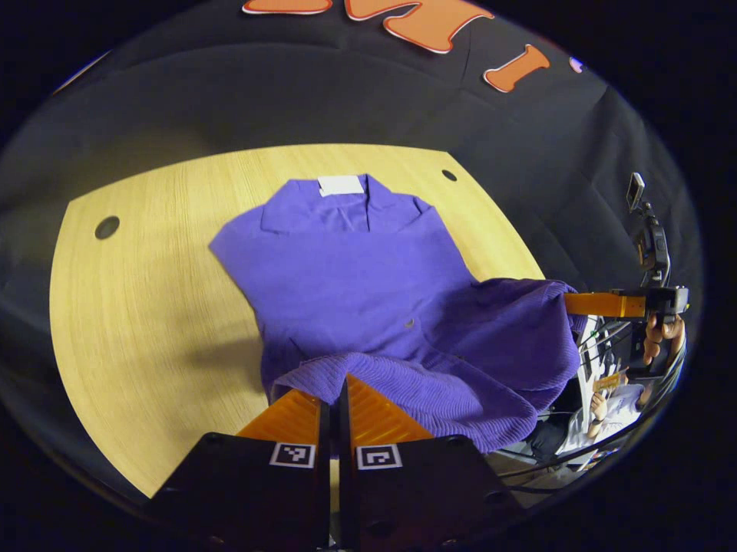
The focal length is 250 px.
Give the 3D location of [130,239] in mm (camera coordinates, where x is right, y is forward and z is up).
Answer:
(-398, 264, 76)

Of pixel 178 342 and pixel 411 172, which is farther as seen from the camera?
pixel 411 172

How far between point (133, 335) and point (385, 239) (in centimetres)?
45.2

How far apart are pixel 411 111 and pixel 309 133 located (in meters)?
0.267

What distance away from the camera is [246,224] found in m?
0.355

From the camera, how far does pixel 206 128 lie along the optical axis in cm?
30.5

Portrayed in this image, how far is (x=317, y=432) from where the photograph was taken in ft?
0.255

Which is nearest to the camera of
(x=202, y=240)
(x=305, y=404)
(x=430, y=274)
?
(x=305, y=404)

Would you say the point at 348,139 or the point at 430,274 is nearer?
the point at 430,274

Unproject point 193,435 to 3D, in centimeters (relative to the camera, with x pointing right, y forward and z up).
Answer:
(-21.7, 18.9, -24.0)

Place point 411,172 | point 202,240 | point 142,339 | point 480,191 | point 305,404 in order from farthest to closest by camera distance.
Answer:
point 480,191
point 411,172
point 202,240
point 142,339
point 305,404

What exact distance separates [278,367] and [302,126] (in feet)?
1.751

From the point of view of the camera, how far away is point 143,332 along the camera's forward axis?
0.223 meters

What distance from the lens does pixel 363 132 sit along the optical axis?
1.737ft

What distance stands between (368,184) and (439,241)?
0.661ft

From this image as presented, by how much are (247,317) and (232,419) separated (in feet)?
0.535

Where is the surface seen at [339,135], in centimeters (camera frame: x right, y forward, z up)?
(-5.8, 51.3, 39.7)

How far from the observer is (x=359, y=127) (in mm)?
504

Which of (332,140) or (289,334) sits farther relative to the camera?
(332,140)

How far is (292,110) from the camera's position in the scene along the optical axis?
14.46 inches

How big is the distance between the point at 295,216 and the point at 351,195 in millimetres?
137

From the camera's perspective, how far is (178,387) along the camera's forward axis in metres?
0.215

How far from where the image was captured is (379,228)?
0.449 metres
